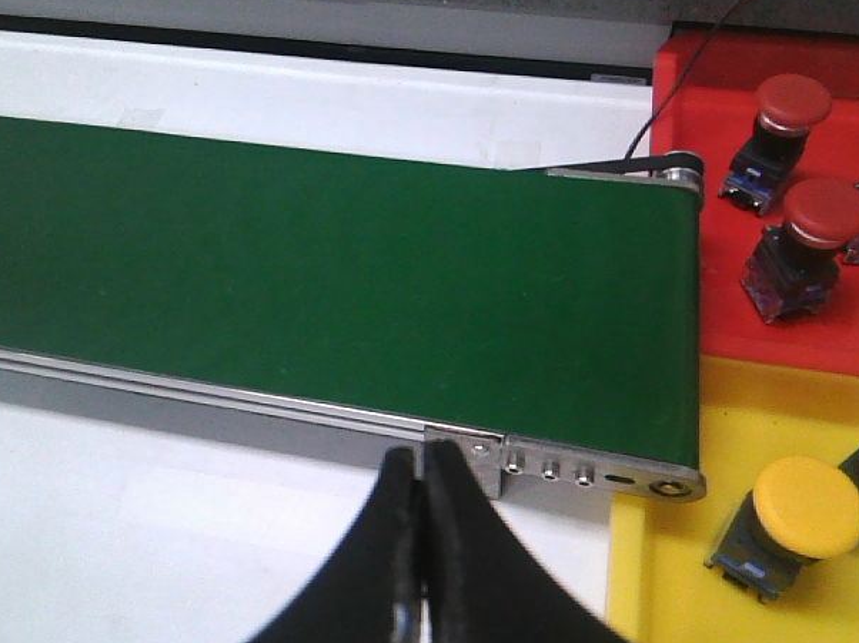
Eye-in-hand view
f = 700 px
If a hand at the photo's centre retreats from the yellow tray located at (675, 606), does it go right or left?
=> Left
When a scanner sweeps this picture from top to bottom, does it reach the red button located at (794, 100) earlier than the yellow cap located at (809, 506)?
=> Yes
